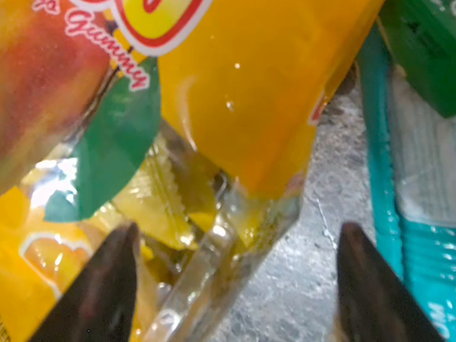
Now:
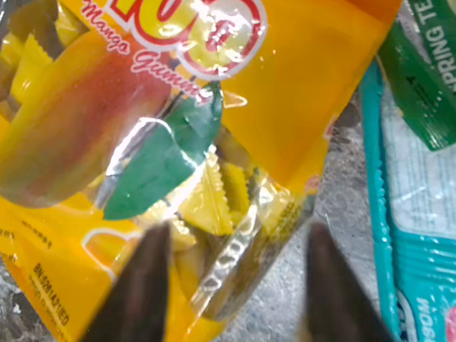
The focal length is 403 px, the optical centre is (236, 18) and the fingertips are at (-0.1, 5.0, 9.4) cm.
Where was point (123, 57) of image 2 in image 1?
[53, 18]
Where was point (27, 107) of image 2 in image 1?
out of view
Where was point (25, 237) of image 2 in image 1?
out of view
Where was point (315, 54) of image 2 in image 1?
[294, 5]
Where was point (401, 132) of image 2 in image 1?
[404, 97]
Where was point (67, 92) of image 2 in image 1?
out of view
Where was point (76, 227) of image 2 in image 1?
[14, 231]
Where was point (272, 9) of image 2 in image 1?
out of view
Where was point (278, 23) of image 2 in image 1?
out of view
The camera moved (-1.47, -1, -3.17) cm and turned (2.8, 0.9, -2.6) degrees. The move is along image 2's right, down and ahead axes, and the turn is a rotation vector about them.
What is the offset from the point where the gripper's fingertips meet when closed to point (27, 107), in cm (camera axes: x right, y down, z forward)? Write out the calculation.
In image 1: out of view, so can't triangulate
Estimated depth ≈ 15.2 cm
Right of the camera ≈ -7.9 cm
Down from the camera ≈ 3.1 cm
Offset = (right, down, depth) − fingertips = (-7.9, 3.1, 15.2) − (-0.1, 5.0, 9.4) = (-7.8, -1.9, 5.8) cm
Would the fingertips close on that exact spot? no
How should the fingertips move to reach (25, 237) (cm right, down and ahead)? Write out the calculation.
In image 1: out of view, so can't triangulate
Estimated depth ≈ 16.1 cm
Right of the camera ≈ -8.4 cm
Down from the camera ≈ 8.2 cm
Offset = (right, down, depth) − fingertips = (-8.4, 8.2, 16.1) − (-0.1, 5.0, 9.4) = (-8.3, 3.2, 6.7) cm
Would the fingertips close on that exact spot? no
